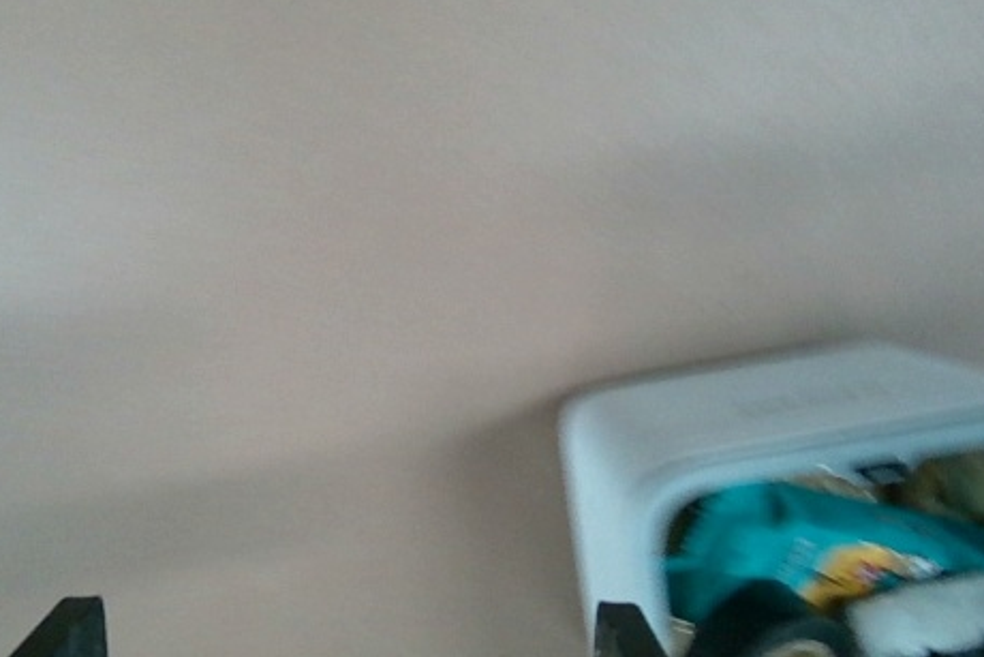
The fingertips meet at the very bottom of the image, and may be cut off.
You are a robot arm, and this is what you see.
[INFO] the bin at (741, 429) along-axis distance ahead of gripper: 89 mm
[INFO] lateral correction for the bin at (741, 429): right
